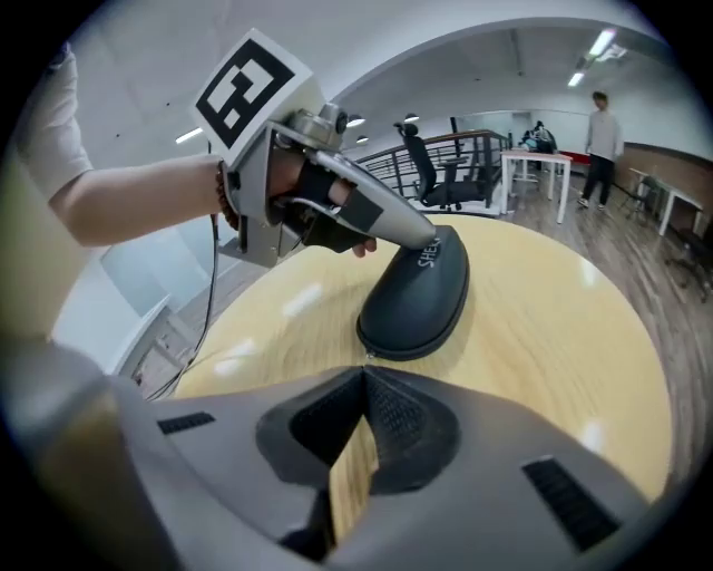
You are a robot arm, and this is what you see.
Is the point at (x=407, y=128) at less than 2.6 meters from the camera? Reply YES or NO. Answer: YES
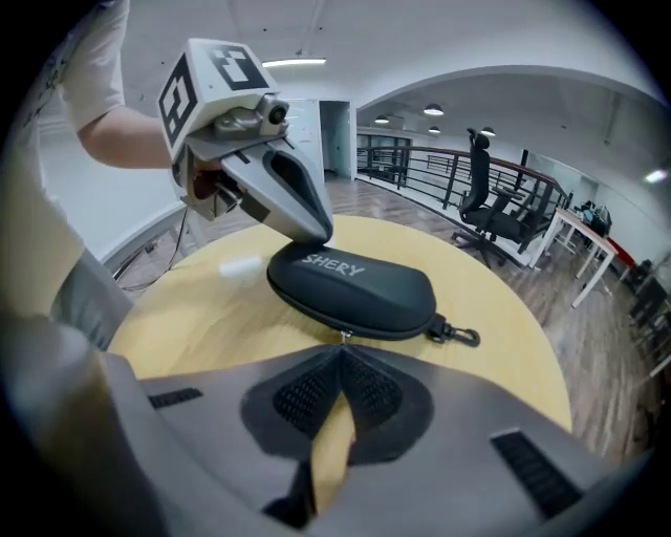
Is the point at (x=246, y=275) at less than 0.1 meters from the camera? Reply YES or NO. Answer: NO
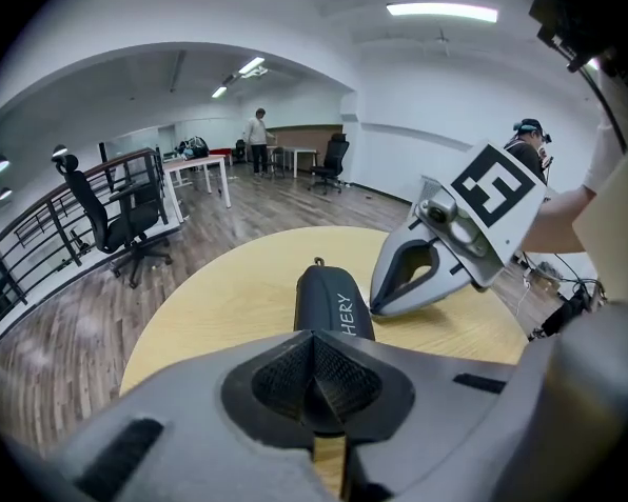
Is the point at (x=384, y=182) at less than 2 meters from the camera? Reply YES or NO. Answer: NO
